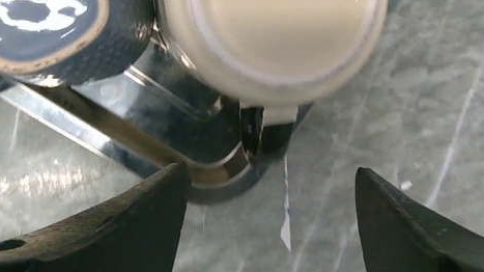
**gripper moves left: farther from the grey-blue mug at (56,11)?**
no

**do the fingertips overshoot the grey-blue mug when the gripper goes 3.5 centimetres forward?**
yes

